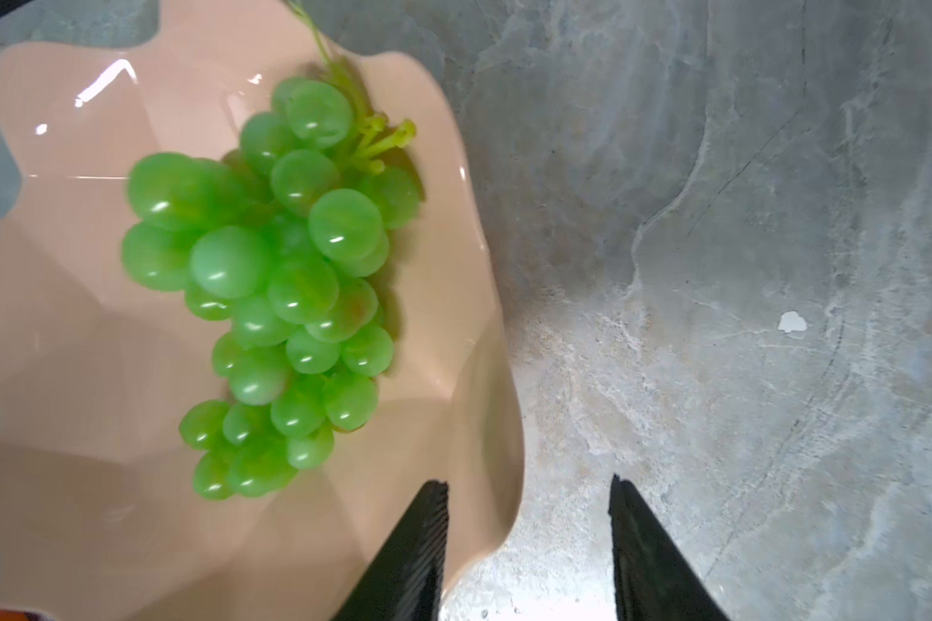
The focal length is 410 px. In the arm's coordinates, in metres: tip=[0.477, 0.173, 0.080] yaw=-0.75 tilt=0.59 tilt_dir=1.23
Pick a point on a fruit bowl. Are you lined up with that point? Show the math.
Fruit bowl: at (71, 528)
Going straight down, the gripper lands at: (522, 499)
Offset right in the picture: about -0.200 m
Offset up in the picture: about -0.042 m
Picture right, in the arm's axes = (cos(yaw), sin(yaw)) = (cos(-0.75), sin(-0.75)) = (0.732, -0.682)
Picture up, in the arm's axes = (-sin(yaw), cos(yaw)) = (0.682, 0.732)
Move = offset right * picture right + offset up * picture up = -0.200 * (0.732, -0.682) + (-0.042) * (0.682, 0.732) = (-0.175, 0.106) m
Goal = tip + move = (0.477, 0.173) + (-0.175, 0.106) = (0.302, 0.279) m
Distance to move = sqrt((-0.175)^2 + 0.106^2) = 0.205 m
Lined up (within 0.02 m)? 0.205 >= 0.02, so no
